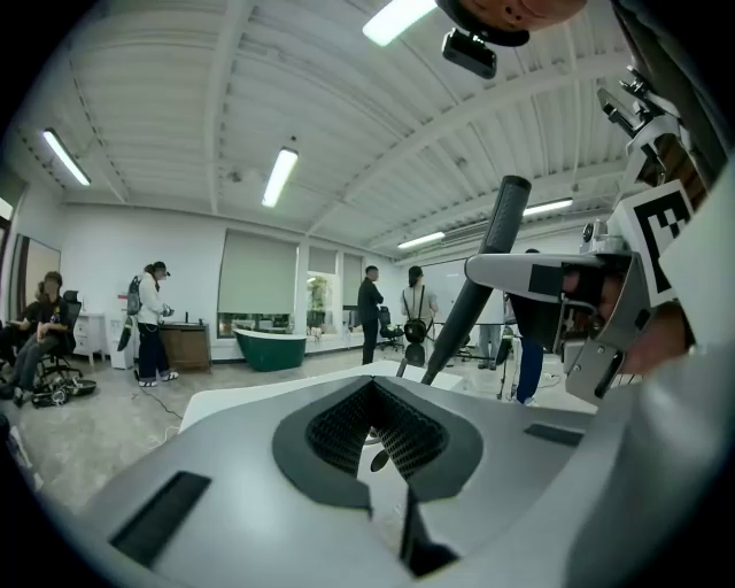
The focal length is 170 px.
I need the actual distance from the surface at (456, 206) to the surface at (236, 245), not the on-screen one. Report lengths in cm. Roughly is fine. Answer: 434
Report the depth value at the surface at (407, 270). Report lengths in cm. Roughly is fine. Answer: 557
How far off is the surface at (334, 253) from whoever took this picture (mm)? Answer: 4404
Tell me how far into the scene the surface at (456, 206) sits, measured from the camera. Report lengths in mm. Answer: 2824
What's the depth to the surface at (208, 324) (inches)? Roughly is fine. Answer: 91
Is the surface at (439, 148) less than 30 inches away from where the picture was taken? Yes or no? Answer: No
